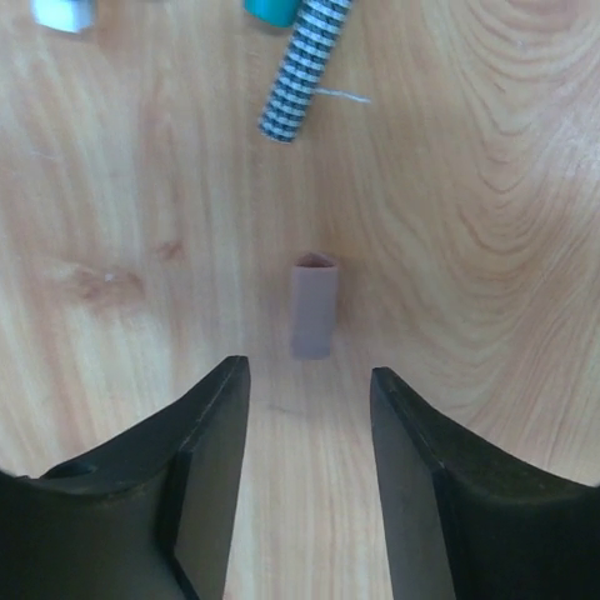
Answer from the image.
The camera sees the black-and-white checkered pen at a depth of 12 cm.
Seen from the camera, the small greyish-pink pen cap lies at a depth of 15 cm.
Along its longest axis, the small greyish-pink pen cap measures 3 cm.
